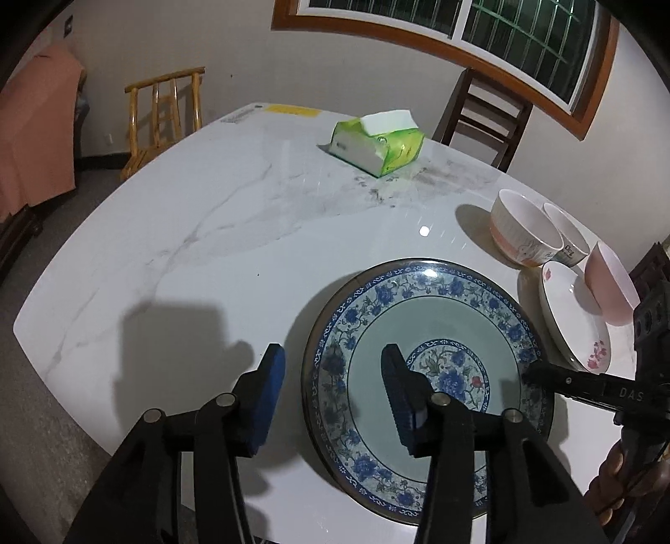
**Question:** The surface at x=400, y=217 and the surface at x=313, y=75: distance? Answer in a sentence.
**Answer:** Between the surface at x=400, y=217 and the surface at x=313, y=75, the distance is 99 cm.

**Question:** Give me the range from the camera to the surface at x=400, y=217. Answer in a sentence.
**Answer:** In camera coordinates, the surface at x=400, y=217 has a depth of 29 cm.

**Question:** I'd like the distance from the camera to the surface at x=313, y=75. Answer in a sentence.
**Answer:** The camera's distance to the surface at x=313, y=75 comes out to 83 cm.

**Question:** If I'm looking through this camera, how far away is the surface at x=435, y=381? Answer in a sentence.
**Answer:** In this image, the depth of the surface at x=435, y=381 is roughly 17 cm.

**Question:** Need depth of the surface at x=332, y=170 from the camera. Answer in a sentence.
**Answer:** The surface at x=332, y=170 appears at a camera distance of 34 cm.

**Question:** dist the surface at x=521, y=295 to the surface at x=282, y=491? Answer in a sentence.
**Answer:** Measured in 3D, the distance from the surface at x=521, y=295 to the surface at x=282, y=491 is 31 cm.

